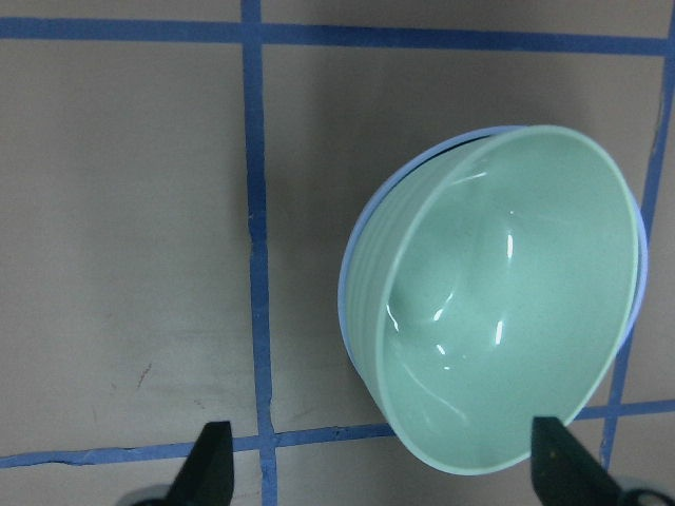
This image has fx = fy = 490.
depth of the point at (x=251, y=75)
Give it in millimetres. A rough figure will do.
I'd say 253 mm.
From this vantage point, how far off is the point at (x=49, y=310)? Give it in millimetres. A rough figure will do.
269 mm, roughly.
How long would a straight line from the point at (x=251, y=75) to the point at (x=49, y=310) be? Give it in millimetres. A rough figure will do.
Close to 169 mm.
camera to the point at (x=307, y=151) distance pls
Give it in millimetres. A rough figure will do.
About 266 mm from the camera.
